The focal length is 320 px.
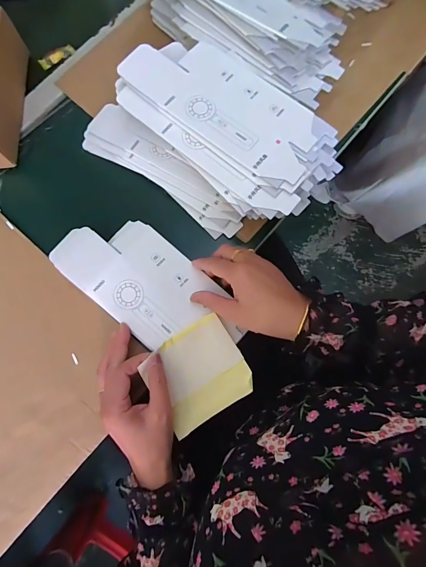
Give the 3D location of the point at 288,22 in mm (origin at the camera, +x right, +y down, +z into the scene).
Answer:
(100, -343, 419)

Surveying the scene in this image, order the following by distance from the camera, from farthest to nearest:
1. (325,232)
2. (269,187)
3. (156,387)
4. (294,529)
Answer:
(325,232)
(269,187)
(156,387)
(294,529)

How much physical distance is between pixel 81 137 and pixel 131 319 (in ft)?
1.004

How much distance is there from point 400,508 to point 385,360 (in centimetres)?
19.2

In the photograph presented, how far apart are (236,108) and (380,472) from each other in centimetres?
41.9

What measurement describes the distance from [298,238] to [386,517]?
111.4cm

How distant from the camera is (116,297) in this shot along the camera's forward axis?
41.5 centimetres

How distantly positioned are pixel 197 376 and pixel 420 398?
0.752 feet

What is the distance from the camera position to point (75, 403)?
41.3 centimetres

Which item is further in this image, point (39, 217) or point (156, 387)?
point (39, 217)

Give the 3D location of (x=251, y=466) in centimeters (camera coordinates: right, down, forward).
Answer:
(3.5, 16.5, 28.8)

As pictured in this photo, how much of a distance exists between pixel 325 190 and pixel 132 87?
962mm

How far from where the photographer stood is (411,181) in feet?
2.805

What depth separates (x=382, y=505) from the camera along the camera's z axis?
0.200 metres

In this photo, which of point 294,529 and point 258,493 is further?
point 258,493

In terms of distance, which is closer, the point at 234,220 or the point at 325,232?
the point at 234,220

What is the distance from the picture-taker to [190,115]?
417mm

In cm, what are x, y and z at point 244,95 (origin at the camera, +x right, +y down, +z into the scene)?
(4.2, -24.8, 42.3)

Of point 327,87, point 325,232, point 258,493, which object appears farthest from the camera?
point 325,232

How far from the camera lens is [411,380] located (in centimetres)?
35.2

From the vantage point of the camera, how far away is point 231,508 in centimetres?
26.5

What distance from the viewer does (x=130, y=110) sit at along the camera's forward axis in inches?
16.96

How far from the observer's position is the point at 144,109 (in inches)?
16.70
